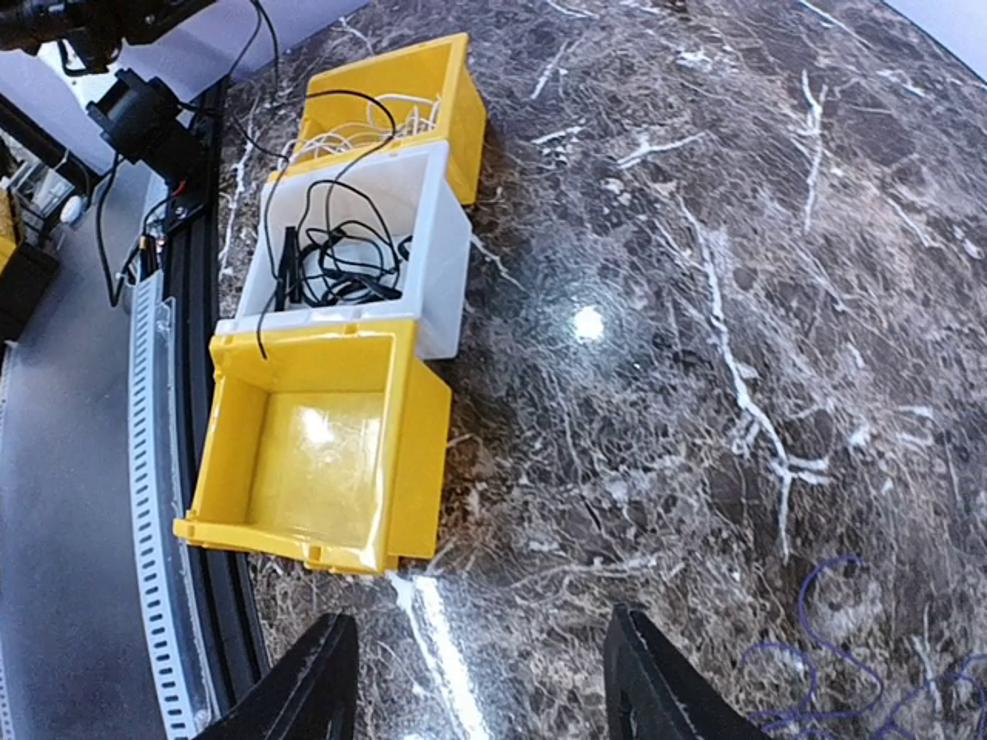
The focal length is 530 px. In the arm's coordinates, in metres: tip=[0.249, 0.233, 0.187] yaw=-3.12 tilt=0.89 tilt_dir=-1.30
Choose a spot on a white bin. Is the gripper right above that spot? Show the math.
White bin: at (403, 181)
Spot straight below the gripper: (583, 604)
Error right in the picture ≈ -0.087 m
Error up in the picture ≈ 0.247 m
Picture right, in the arm's axes = (cos(yaw), sin(yaw)) = (cos(-3.12), sin(-3.12)) = (-1.000, -0.022)
Picture up, in the arm's axes = (-sin(yaw), cos(yaw)) = (0.022, -1.000)
Move = error right × picture right + error up × picture up = -0.087 × (-1.000, -0.022) + 0.247 × (0.022, -1.000) = (0.092, -0.245) m
Goal = tip + move = (0.249, 0.233) + (0.092, -0.245) = (0.341, -0.012) m
Length of the move = √(0.092² + (-0.245)²) = 0.262 m
Lined up (within 0.02 m)? 0.262 ≥ 0.02, so no
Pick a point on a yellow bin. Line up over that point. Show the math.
Yellow bin: at (324, 461)
Spot straight below the gripper: (583, 604)
Error right in the picture ≈ -0.160 m
Error up in the picture ≈ 0.086 m
Picture right, in the arm's axes = (cos(yaw), sin(yaw)) = (cos(-3.12), sin(-3.12)) = (-1.000, -0.022)
Picture up, in the arm's axes = (-sin(yaw), cos(yaw)) = (0.022, -1.000)
Move = error right × picture right + error up × picture up = -0.160 × (-1.000, -0.022) + 0.086 × (0.022, -1.000) = (0.162, -0.082) m
Goal = tip + move = (0.249, 0.233) + (0.162, -0.082) = (0.411, 0.151) m
Length of the move = √(0.162² + (-0.082)²) = 0.182 m
Lined up before the move (within 0.02 m)? 0.182 ≥ 0.02, so no
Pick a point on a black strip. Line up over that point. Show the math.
Black strip: at (221, 574)
Spot straight below the gripper: (583, 604)
Error right in the picture ≈ -0.249 m
Error up in the picture ≈ 0.007 m
Picture right, in the arm's axes = (cos(yaw), sin(yaw)) = (cos(-3.12), sin(-3.12)) = (-1.000, -0.022)
Picture up, in the arm's axes = (-sin(yaw), cos(yaw)) = (0.022, -1.000)
Move = error right × picture right + error up × picture up = -0.249 × (-1.000, -0.022) + 0.007 × (0.022, -1.000) = (0.249, -0.002) m
Goal = tip + move = (0.249, 0.233) + (0.249, -0.002) = (0.498, 0.231) m
Length of the move = √(0.249² + (-0.002)²) = 0.249 m
Lined up before the move (within 0.02 m)? 0.249 ≥ 0.02, so no
